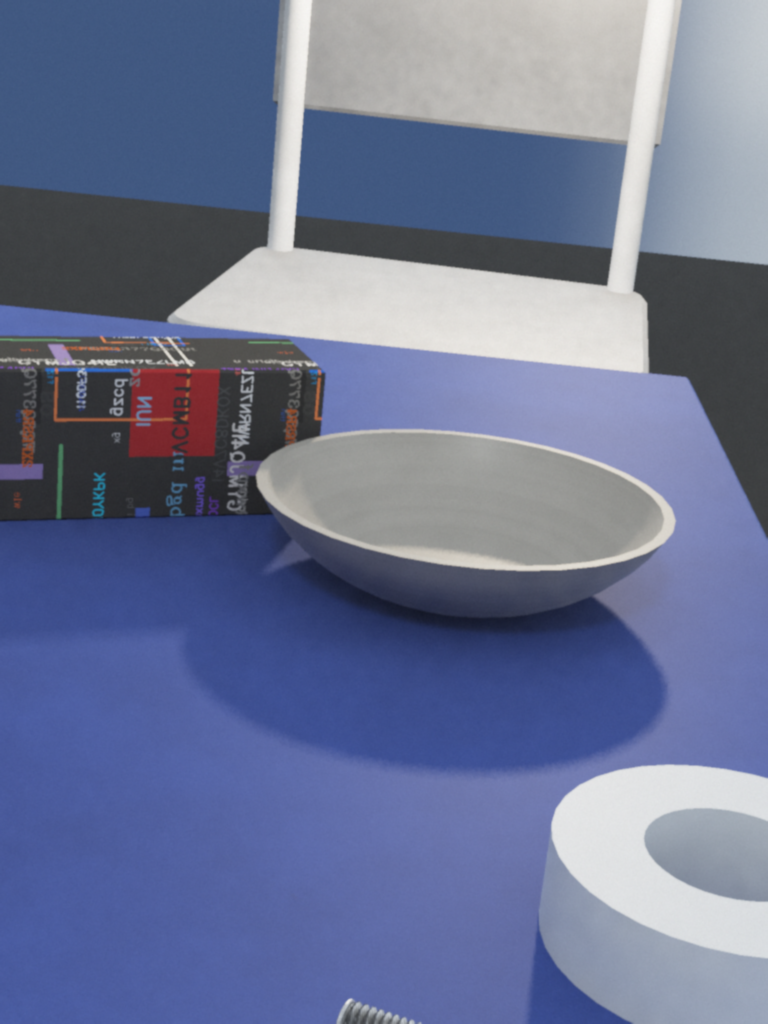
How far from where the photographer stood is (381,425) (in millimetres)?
605

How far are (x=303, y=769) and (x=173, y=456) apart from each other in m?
0.156

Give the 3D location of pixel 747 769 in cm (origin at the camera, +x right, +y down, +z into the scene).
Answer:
(8.2, 5.8, 37.4)

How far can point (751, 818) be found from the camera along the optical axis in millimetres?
315

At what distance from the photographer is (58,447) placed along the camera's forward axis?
0.473m

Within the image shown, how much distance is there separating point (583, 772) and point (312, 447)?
158mm

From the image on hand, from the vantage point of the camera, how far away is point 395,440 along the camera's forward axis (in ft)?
1.660

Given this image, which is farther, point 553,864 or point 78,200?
point 78,200

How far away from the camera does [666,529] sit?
44.5 centimetres

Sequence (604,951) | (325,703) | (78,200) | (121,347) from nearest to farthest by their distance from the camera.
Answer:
(604,951)
(325,703)
(121,347)
(78,200)

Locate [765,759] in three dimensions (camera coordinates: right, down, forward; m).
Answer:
(0.087, 0.057, 0.380)

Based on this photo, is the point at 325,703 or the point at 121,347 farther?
the point at 121,347

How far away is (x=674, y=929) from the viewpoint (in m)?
0.275

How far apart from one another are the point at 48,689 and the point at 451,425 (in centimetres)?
26.6

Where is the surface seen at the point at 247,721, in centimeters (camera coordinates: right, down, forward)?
(-3.1, 4.7, 37.3)

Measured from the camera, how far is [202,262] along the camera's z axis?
13.257 ft

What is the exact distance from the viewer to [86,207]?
15.104 feet

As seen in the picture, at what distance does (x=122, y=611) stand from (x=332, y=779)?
0.097 metres

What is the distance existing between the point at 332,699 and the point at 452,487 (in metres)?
0.132

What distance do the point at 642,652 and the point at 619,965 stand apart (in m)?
0.158

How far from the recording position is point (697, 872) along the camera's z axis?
32.0 centimetres

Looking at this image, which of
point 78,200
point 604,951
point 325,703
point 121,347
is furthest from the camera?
point 78,200

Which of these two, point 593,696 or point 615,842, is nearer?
point 615,842
